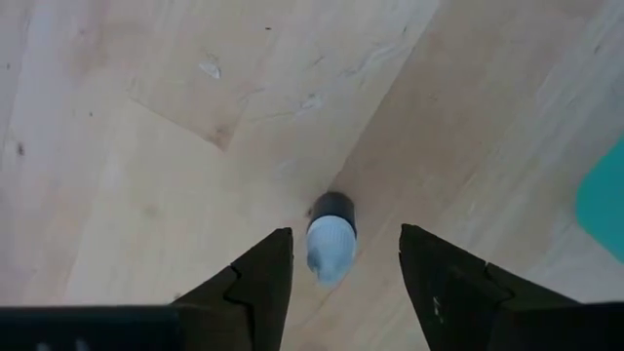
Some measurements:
How far apart are the jaw tips and the small food coloring bottle located at (331,239)? Measure in millimeters. Number only.
Answer:
9
